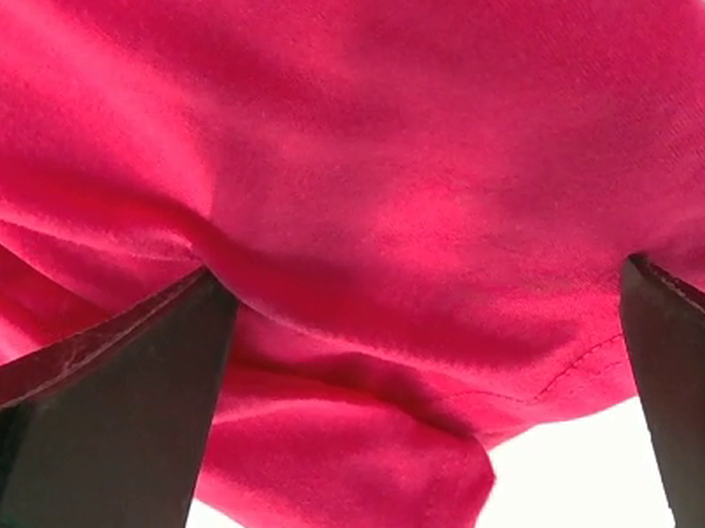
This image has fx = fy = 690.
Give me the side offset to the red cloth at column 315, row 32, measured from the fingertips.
Left by 1.6 centimetres
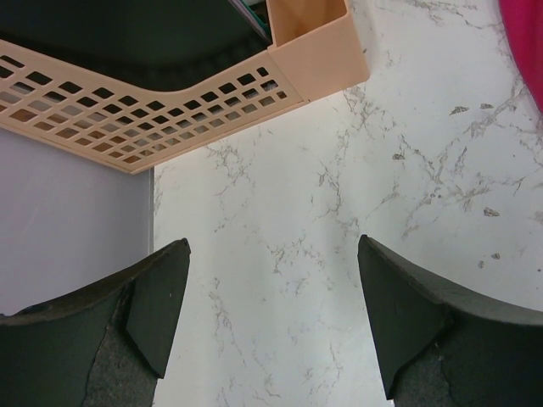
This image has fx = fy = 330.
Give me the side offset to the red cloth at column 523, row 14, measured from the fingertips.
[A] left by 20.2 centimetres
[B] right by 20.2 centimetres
B
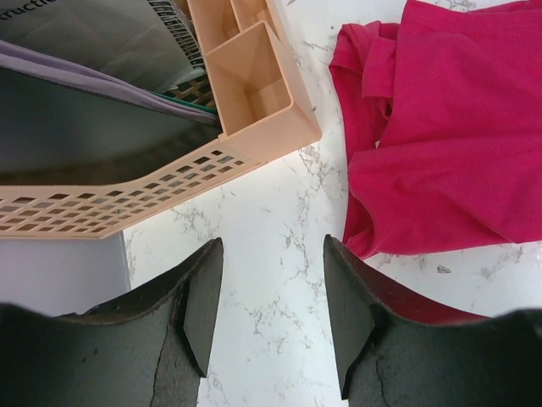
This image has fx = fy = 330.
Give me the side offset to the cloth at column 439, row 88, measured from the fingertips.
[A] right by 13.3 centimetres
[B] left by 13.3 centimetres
A
